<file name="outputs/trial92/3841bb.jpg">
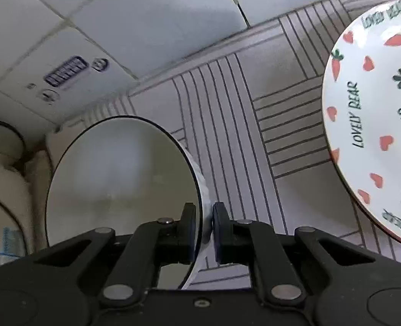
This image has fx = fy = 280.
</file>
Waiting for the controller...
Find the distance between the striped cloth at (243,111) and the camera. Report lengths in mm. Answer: 248mm
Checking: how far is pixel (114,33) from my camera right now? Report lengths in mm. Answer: 259mm
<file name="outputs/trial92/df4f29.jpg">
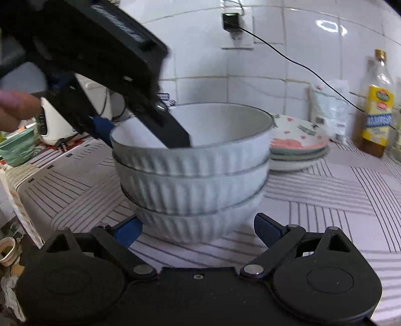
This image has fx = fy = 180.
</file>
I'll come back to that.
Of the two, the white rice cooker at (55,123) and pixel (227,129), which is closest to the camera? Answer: pixel (227,129)
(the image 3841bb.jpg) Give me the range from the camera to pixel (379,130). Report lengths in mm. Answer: 168mm
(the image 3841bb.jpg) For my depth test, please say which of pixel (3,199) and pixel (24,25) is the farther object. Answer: pixel (3,199)
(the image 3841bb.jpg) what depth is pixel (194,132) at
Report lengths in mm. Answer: 266mm
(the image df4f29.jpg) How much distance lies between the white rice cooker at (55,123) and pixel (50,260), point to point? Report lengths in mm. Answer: 469mm
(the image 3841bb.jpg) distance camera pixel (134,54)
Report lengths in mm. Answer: 288mm
